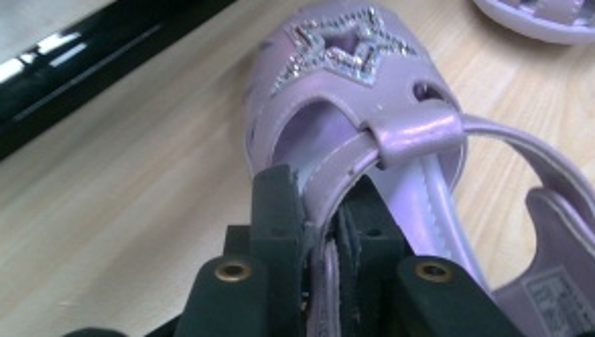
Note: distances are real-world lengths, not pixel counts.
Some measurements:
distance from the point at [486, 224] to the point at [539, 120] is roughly 6.3 centimeters
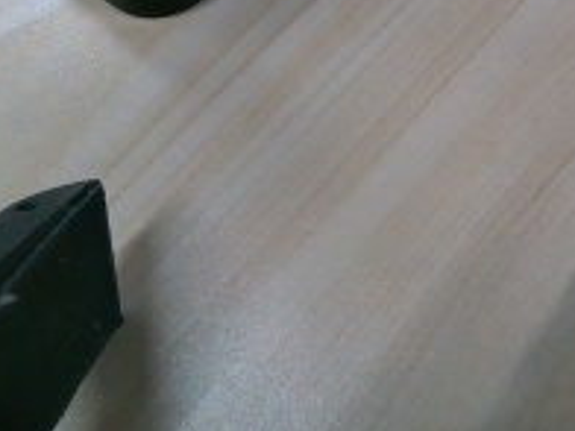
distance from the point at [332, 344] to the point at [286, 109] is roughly 4.2 centimeters
